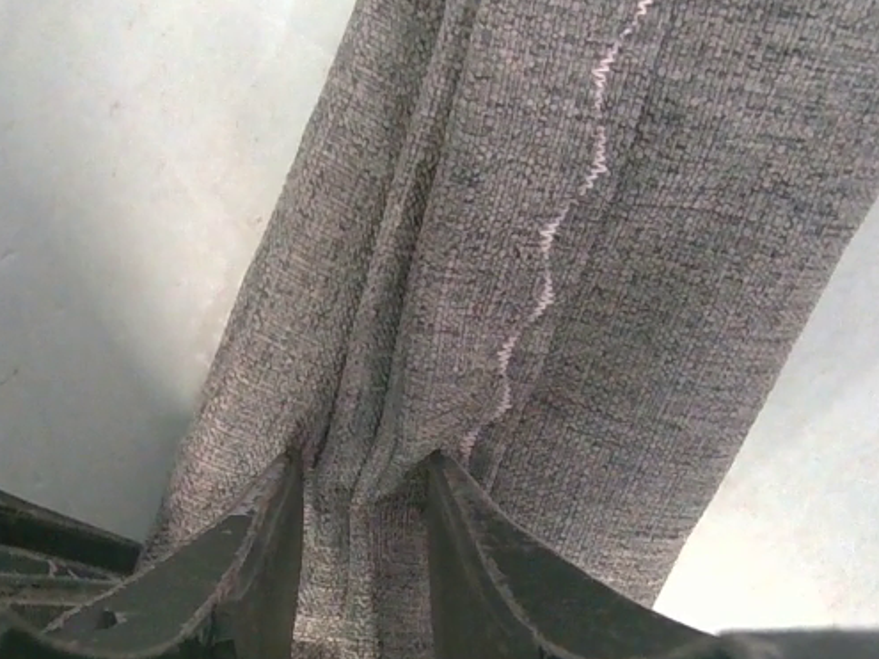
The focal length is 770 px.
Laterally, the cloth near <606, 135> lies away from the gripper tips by 37 mm right.
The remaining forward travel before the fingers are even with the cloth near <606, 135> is 20 mm.
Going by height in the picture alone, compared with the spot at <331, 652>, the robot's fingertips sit higher.
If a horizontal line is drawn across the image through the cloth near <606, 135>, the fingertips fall below it.
